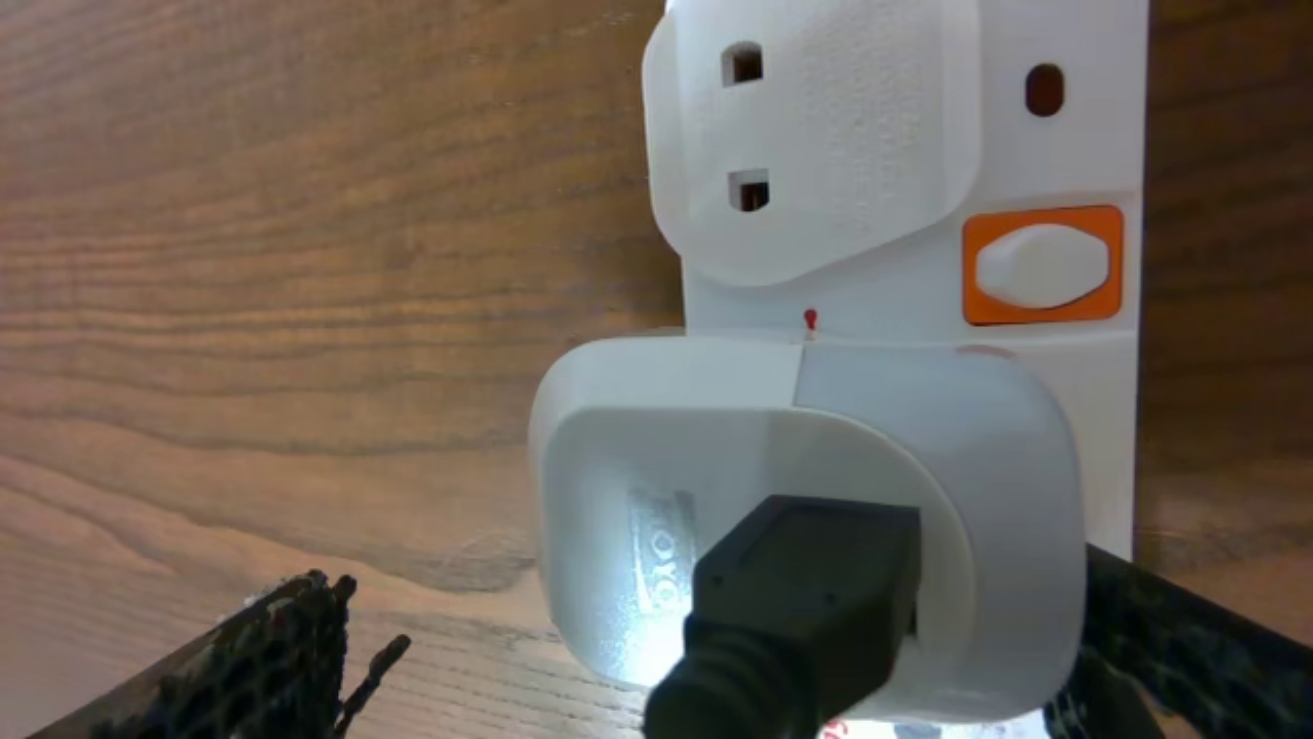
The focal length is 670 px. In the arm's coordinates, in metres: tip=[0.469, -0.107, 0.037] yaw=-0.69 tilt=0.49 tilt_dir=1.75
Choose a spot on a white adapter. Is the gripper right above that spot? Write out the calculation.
White adapter: pixel (614, 473)
Where the gripper would land: (649, 610)
Gap right in the image ~ -0.001 m
Gap up in the image ~ 0.022 m
Image right, in the arm's axes = (cos(yaw), sin(yaw)) = (cos(-0.69), sin(-0.69)) = (0.771, -0.637)
Image up, in the arm's axes = (-sin(yaw), cos(yaw)) = (0.637, 0.771)
Move = gap right * image right + gap up * image up = -0.001 * (0.771, -0.637) + 0.022 * (0.637, 0.771) = (0.013, 0.018) m
Target = tip + move = (0.469, -0.107) + (0.013, 0.018) = (0.482, -0.089) m
Distance to move = sqrt(0.013**2 + 0.018**2) = 0.022 m
Lined up (within 0.02 m)? 0.022 >= 0.02, so no
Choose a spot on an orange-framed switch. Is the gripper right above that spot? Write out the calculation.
Orange-framed switch: pixel (1047, 267)
Where the gripper would land: (649, 610)
Gap right in the image ~ 0.050 m
Gap up in the image ~ 0.048 m
Image right, in the arm's axes = (cos(yaw), sin(yaw)) = (cos(-0.69), sin(-0.69)) = (0.771, -0.637)
Image up, in the arm's axes = (-sin(yaw), cos(yaw)) = (0.637, 0.771)
Move = gap right * image right + gap up * image up = 0.050 * (0.771, -0.637) + 0.048 * (0.637, 0.771) = (0.069, 0.005) m
Target = tip + move = (0.469, -0.107) + (0.069, 0.005) = (0.538, -0.102) m
Distance to move = sqrt(0.069**2 + 0.005**2) = 0.069 m
Lined up (within 0.02 m)? 0.069 >= 0.02, so no
